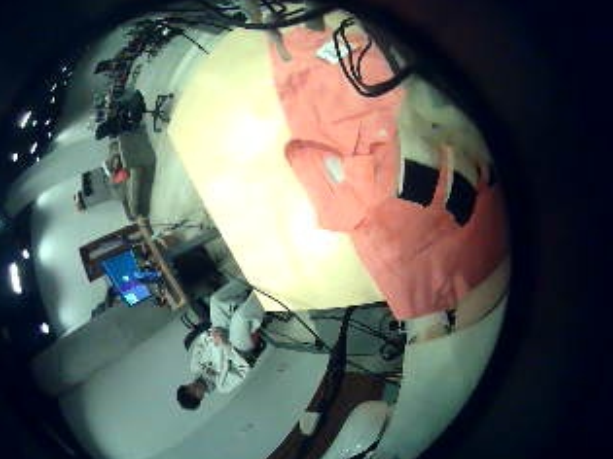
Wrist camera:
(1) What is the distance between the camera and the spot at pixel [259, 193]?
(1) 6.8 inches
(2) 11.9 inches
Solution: 2
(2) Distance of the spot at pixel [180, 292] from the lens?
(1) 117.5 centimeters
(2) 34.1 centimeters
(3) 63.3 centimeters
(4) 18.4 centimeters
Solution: 3
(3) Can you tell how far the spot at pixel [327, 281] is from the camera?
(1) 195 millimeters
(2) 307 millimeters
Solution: 2
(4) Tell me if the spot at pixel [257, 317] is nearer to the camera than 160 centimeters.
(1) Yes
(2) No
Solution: 1
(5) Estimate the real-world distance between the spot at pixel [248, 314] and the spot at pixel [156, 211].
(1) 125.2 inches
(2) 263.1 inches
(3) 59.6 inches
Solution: 1
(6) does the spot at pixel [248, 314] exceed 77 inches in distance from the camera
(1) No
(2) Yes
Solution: 1
